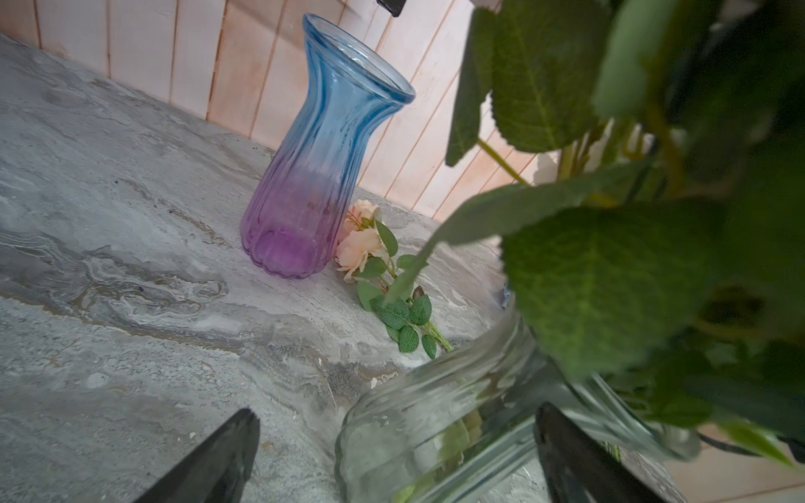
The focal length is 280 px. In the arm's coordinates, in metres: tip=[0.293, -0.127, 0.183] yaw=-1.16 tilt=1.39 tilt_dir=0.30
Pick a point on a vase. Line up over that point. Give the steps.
Vase: at (359, 89)
Spot straight below the gripper: below the image
Gap right in the image ≈ -0.052 m
Gap up in the image ≈ 0.192 m
Image right, in the arm's axes = (cos(yaw), sin(yaw)) = (cos(-1.16), sin(-1.16)) = (0.399, -0.917)
Image up, in the arm's axes = (-sin(yaw), cos(yaw)) = (0.917, 0.399)
Move = gap right × image right + gap up × image up = -0.052 × (0.399, -0.917) + 0.192 × (0.917, 0.399) = (0.155, 0.124) m
Goal = tip + move = (0.293, -0.127) + (0.155, 0.124) = (0.448, -0.003) m
Distance to move = √(0.155² + 0.124²) = 0.198 m
Already lined up (within 0.02 m)? 0.198 ≥ 0.02, so no
